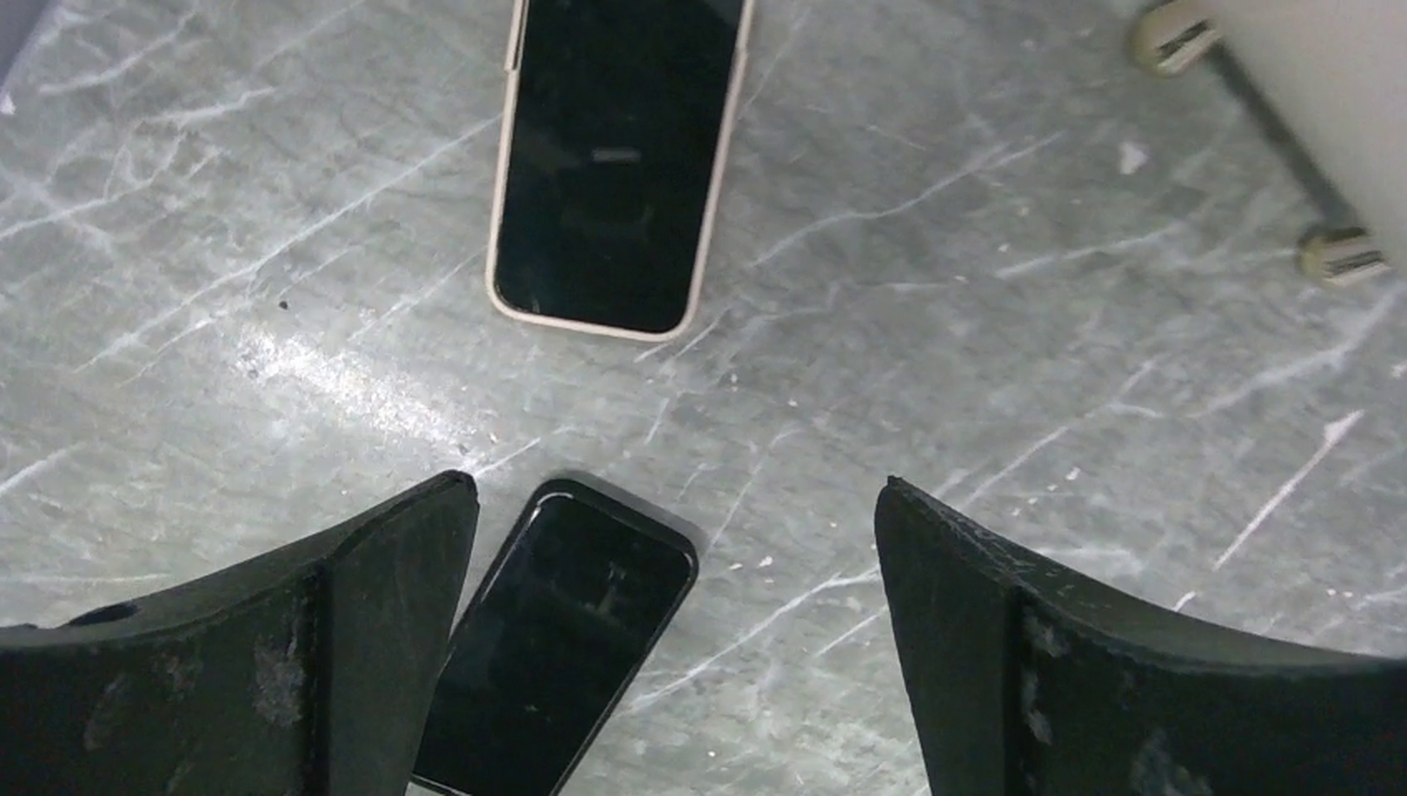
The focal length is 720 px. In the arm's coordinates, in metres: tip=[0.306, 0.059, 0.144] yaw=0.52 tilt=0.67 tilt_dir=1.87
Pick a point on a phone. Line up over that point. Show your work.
Phone: pixel (623, 65)
Where the gripper would land: (627, 364)
Error right in the picture ≈ -0.001 m
Error up in the picture ≈ 0.105 m
Picture right, in the arm's axes = (cos(yaw), sin(yaw)) = (cos(0.52), sin(0.52)) = (0.868, 0.497)
Picture up, in the arm's axes = (-sin(yaw), cos(yaw)) = (-0.497, 0.868)
Move = error right * picture right + error up * picture up = -0.001 * (0.868, 0.497) + 0.105 * (-0.497, 0.868) = (-0.053, 0.091) m
New position = tip + move = (0.306, 0.059) + (-0.053, 0.091) = (0.253, 0.150) m
Distance to move = sqrt((-0.053)^2 + 0.091^2) = 0.105 m
Lined up before moving (within 0.02 m)? 0.105 >= 0.02, so no
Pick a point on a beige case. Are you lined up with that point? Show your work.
Beige case: pixel (515, 45)
Where the gripper would land: (627, 364)
Error right in the picture ≈ -0.037 m
Error up in the picture ≈ 0.111 m
Picture right, in the arm's axes = (cos(yaw), sin(yaw)) = (cos(0.52), sin(0.52)) = (0.868, 0.497)
Picture up, in the arm's axes = (-sin(yaw), cos(yaw)) = (-0.497, 0.868)
Move = error right * picture right + error up * picture up = -0.037 * (0.868, 0.497) + 0.111 * (-0.497, 0.868) = (-0.087, 0.078) m
New position = tip + move = (0.306, 0.059) + (-0.087, 0.078) = (0.219, 0.137) m
Distance to move = sqrt((-0.087)^2 + 0.078^2) = 0.117 m
Lined up (within 0.02 m)? 0.117 >= 0.02, so no
